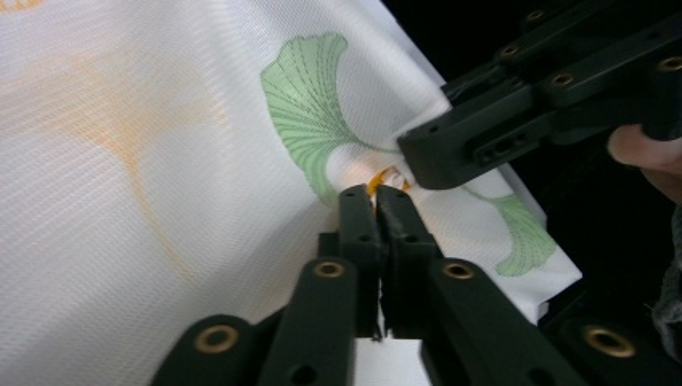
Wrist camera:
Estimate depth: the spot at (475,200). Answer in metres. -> 0.146 m
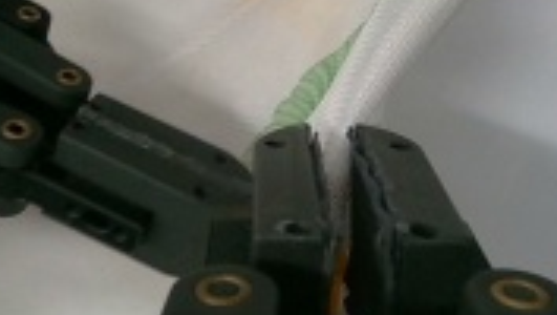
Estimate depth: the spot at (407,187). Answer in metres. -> 0.087 m
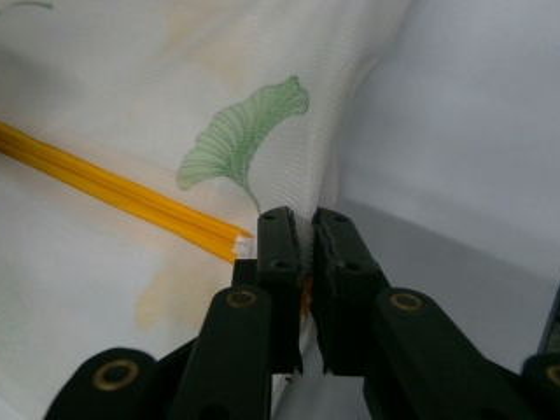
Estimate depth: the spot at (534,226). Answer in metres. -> 0.105 m
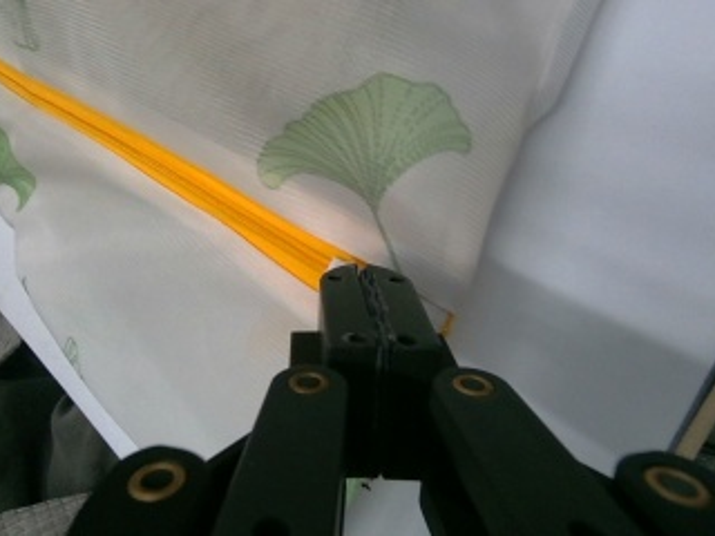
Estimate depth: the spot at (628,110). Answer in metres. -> 0.144 m
